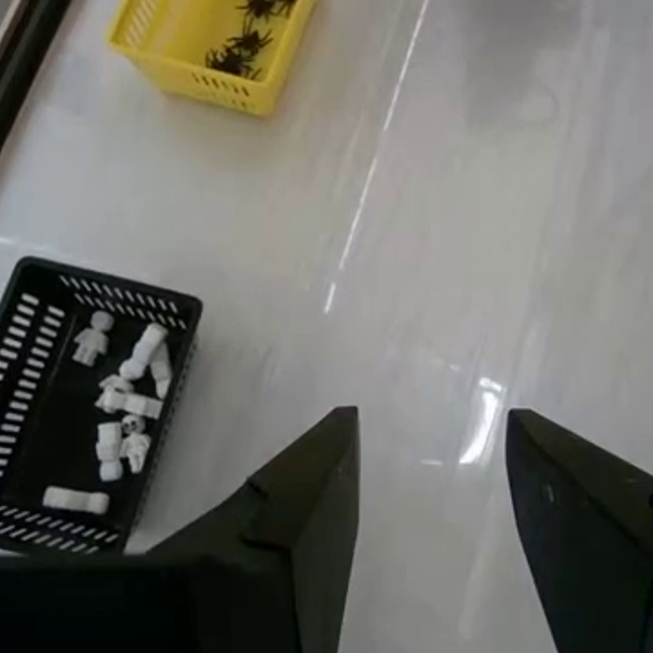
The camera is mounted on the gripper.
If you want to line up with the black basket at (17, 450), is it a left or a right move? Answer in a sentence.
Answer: To bring the tool in line with the black basket at (17, 450), nudge it left.
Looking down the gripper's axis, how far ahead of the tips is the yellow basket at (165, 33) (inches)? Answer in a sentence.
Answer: To be level with the yellow basket at (165, 33), the gripper must still advance 15.0 in.
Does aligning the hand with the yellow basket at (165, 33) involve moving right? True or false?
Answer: false
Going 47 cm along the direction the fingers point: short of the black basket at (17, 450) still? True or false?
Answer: false
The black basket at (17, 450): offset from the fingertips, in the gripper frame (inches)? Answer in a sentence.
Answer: In the gripper's frame, the offset from the fingertips to the black basket at (17, 450) is 9.3 in to the left, 5.4 in down and 8.5 in forward.
